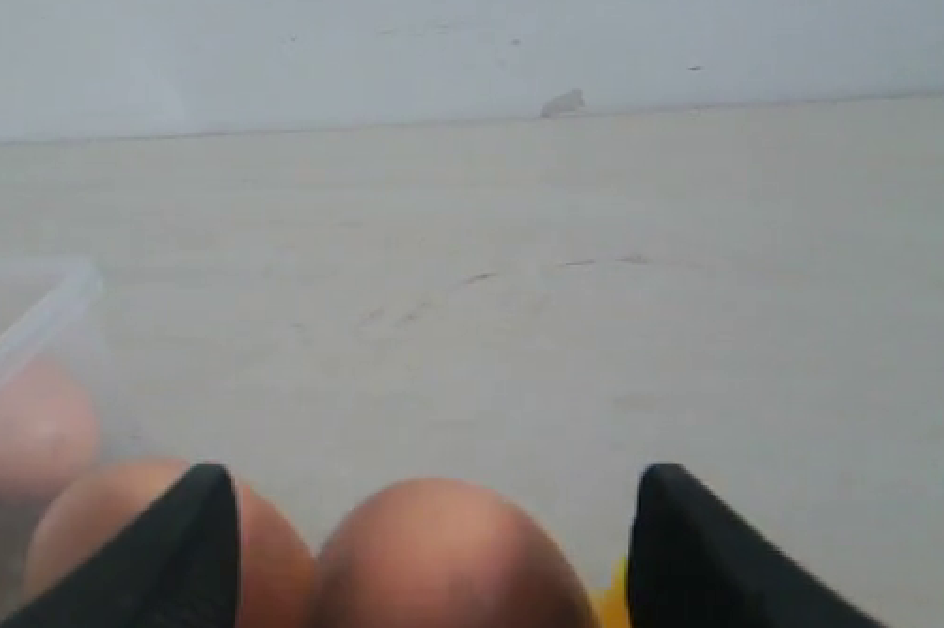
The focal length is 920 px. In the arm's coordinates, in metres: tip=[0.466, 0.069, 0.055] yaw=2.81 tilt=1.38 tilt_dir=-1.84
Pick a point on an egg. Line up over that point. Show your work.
Egg: pixel (446, 621)
Spot straight below the gripper: (438, 526)
Gap right in the image ≈ 0.001 m
Gap up in the image ≈ -0.016 m
Image right, in the arm's axes = (cos(yaw), sin(yaw)) = (cos(2.81), sin(2.81)) = (-0.946, 0.326)
Image up, in the arm's axes = (-sin(yaw), cos(yaw)) = (-0.326, -0.946)
Move = gap right × image right + gap up × image up = 0.001 × (-0.946, 0.326) + (-0.016) × (-0.326, -0.946) = (0.004, 0.015) m
New position = tip + move = (0.466, 0.069) + (0.004, 0.015) = (0.470, 0.084) m
Distance to move = √(0.004² + 0.015²) = 0.016 m
Lined up to begin with (within 0.02 m)? 0.016 < 0.02, so yes
